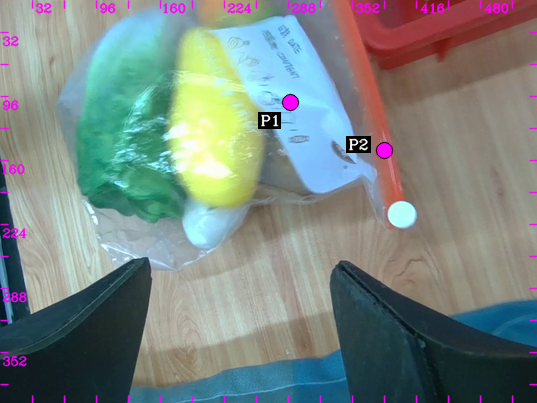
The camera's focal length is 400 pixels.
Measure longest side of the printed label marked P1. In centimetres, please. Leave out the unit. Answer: 12
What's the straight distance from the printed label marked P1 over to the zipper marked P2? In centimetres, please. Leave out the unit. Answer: 6
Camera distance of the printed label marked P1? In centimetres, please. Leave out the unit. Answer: 24
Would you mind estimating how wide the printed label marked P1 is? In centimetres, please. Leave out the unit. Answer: 4
